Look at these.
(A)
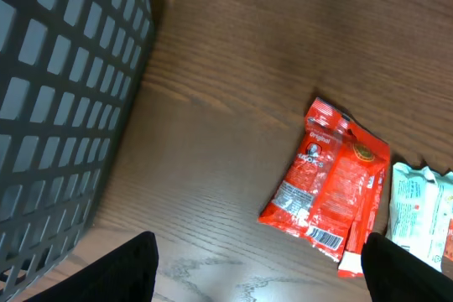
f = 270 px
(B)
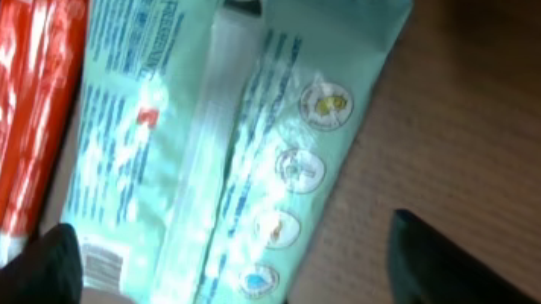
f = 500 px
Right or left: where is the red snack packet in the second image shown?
left

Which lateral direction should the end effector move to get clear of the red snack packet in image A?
left

